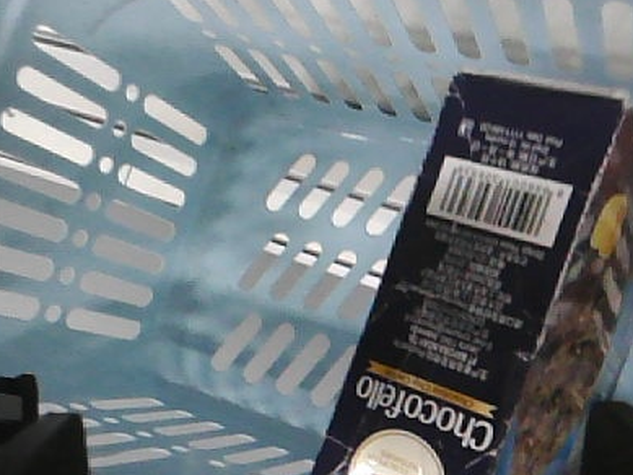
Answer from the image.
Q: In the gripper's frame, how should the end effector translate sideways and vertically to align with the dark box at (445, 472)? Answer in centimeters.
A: 2.6 cm to the right, then 3.6 cm down
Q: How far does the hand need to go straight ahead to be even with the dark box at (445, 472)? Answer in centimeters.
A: 5.1 cm
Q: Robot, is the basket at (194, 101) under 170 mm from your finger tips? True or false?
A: False
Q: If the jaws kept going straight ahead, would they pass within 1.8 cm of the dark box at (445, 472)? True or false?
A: False
